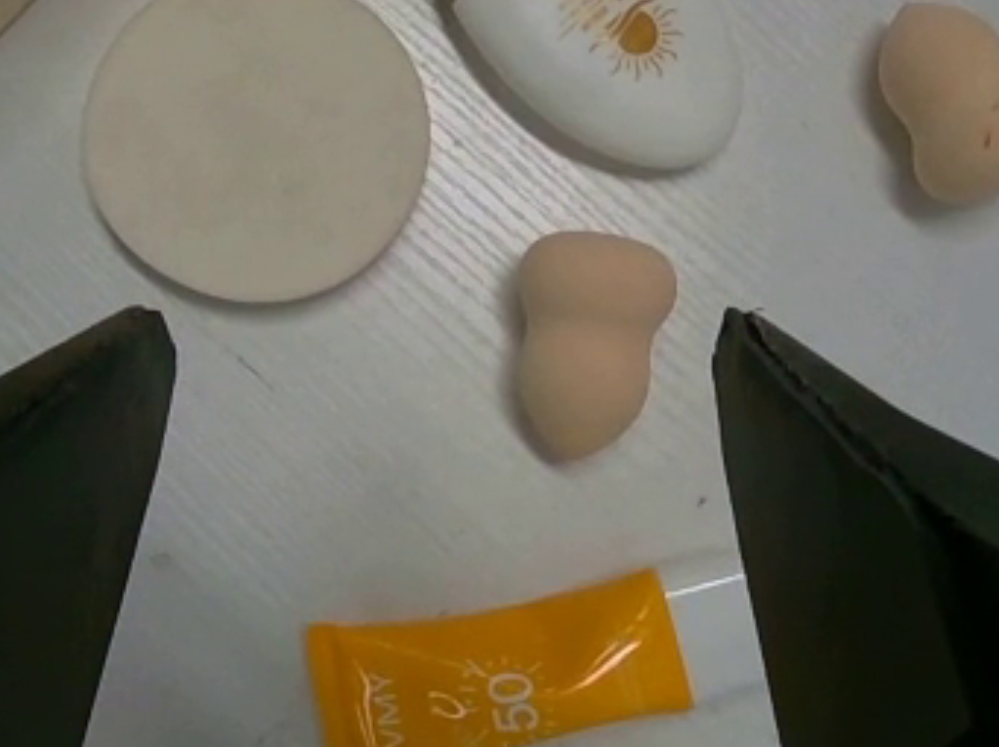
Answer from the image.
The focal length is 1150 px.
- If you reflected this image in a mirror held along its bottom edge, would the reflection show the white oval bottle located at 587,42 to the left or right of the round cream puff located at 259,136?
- right
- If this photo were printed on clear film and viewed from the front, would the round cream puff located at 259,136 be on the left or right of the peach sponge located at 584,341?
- left
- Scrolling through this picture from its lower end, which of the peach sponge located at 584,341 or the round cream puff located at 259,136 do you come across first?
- the peach sponge
